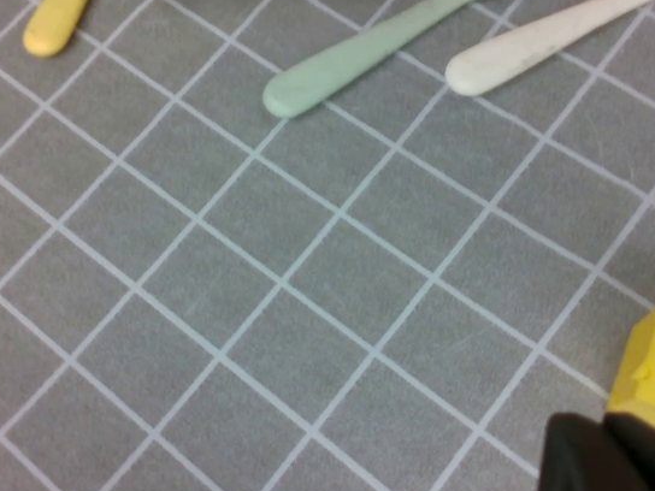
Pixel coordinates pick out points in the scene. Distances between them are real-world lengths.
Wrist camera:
Input: How far is the point at (637, 82) located from the point at (136, 354)? Reply in plain English.
Output: Between the point at (637, 82) and the point at (136, 354), the distance is 242 millimeters.
Input: How far into the scene is the point at (637, 82), counting from the camera? Reply in plain English.
Output: The z-distance from the camera to the point at (637, 82) is 324 millimeters.
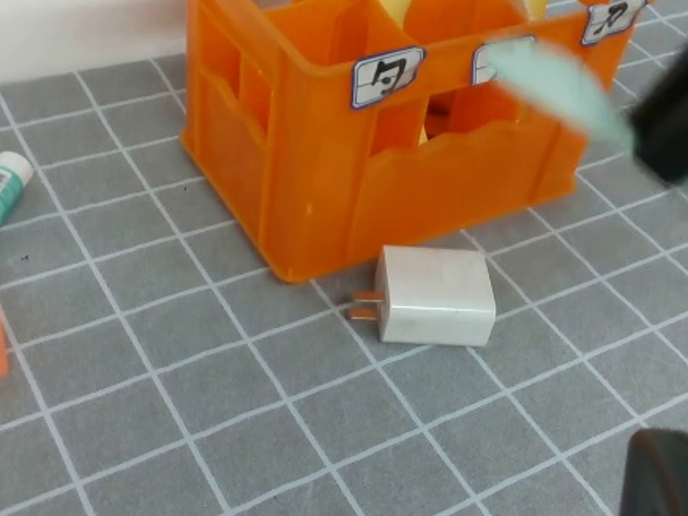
Input: How far is the white plug-in charger block at (436, 297) located from the point at (400, 472)? Reply in plain English.
Output: Between the white plug-in charger block at (436, 297) and the point at (400, 472), the distance is 90 millimeters.
Input: How far into the scene is the white plug-in charger block at (436, 297), counting from the camera? Reply in plain English.
Output: The z-distance from the camera to the white plug-in charger block at (436, 297) is 466 millimeters.
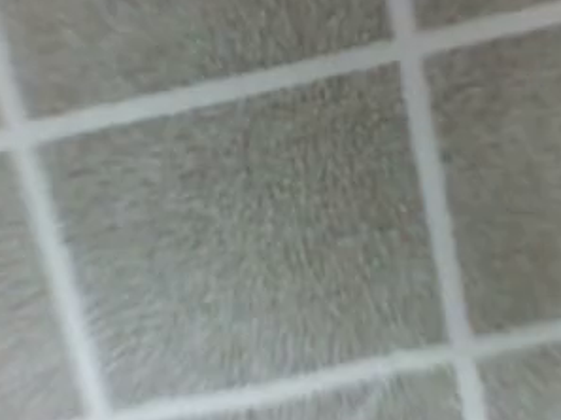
Input: How far is the grey table at (212, 262) located from the point at (458, 260)? Reply in plain English.
Output: Between the grey table at (212, 262) and the point at (458, 260), the distance is 36 millimeters.
Input: How far into the scene is the grey table at (212, 262), counting from the camera? Reply in plain English.
Output: The z-distance from the camera to the grey table at (212, 262) is 169 millimeters.
